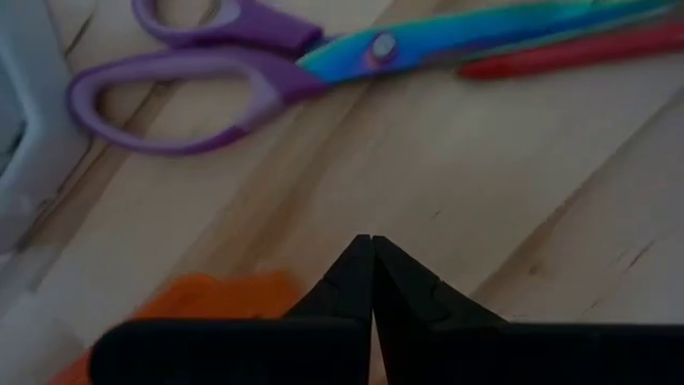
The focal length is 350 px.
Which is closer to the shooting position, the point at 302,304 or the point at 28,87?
the point at 302,304

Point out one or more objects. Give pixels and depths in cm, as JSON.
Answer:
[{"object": "red crayon", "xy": [578, 52], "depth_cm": 11.0}, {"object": "scissors", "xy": [246, 64], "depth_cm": 12.1}]

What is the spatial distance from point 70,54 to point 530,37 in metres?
0.175

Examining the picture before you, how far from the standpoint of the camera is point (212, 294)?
0.136m

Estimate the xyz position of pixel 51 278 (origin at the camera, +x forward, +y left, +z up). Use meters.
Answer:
(0.151, 0.129, -0.037)

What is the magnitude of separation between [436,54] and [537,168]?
0.173ft

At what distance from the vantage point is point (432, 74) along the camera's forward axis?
0.121 metres

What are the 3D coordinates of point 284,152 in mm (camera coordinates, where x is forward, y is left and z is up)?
(131, 22, 16)

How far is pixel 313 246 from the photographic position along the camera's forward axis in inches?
5.25

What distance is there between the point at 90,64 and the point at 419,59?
13.1 centimetres

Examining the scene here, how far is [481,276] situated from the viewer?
12.6cm

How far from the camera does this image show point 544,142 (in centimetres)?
11.9

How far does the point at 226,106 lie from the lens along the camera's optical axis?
0.434 ft

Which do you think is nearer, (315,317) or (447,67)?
(315,317)

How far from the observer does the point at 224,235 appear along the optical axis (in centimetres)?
13.8

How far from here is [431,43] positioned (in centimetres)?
11.3

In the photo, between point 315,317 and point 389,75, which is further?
point 389,75

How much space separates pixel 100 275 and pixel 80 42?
0.097m
